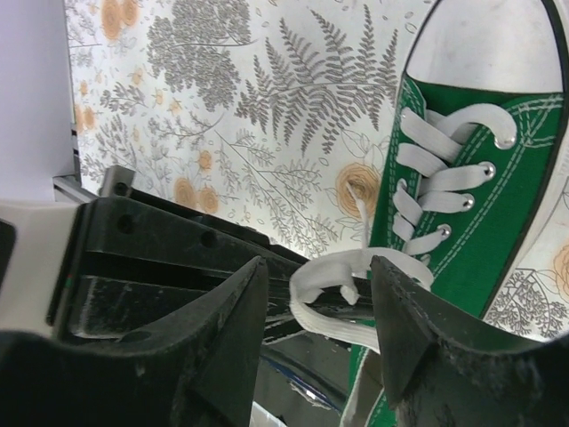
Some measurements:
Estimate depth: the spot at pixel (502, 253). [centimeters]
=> 18.5
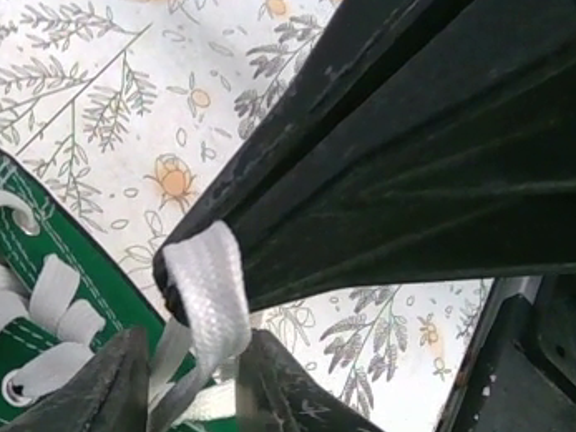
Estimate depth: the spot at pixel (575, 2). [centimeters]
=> 8.6
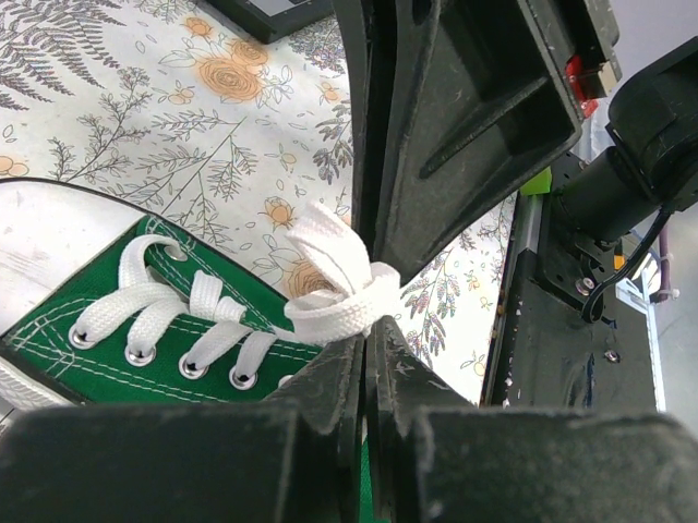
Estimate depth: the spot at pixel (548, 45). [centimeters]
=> 13.3
